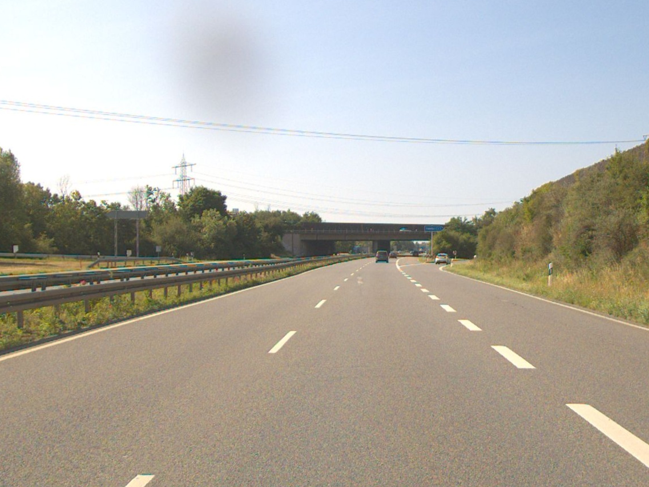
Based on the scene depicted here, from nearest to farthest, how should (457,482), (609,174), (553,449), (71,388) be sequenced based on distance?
(457,482)
(553,449)
(71,388)
(609,174)

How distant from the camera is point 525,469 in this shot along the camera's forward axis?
21.3 feet

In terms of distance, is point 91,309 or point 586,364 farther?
point 91,309

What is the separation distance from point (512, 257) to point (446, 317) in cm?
4823

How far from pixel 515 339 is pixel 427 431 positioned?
28.4ft

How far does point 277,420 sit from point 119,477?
2314 mm

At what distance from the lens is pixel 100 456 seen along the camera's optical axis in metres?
6.87

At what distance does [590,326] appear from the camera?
64.1 feet

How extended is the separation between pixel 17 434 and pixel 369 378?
15.0 feet

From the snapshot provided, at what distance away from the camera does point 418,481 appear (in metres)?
6.17

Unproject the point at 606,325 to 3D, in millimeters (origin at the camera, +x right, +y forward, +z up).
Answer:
(6139, 19677, -1695)

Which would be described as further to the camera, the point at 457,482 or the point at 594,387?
the point at 594,387

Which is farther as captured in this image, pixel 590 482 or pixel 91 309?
pixel 91 309

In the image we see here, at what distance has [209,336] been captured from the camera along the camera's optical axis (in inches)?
642

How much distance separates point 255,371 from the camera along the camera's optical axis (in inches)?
459

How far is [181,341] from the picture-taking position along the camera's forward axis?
15567 mm

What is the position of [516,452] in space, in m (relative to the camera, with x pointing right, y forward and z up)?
(1.51, 7.12, -1.56)

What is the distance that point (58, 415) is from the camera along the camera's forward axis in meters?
8.47

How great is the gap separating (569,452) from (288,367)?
566cm

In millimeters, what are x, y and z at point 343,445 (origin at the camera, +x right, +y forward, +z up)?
(154, 7282, -1519)

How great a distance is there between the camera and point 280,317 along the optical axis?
69.9 feet

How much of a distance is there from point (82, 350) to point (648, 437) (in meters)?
9.13

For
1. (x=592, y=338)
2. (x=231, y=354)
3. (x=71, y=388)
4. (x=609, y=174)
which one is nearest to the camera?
(x=71, y=388)
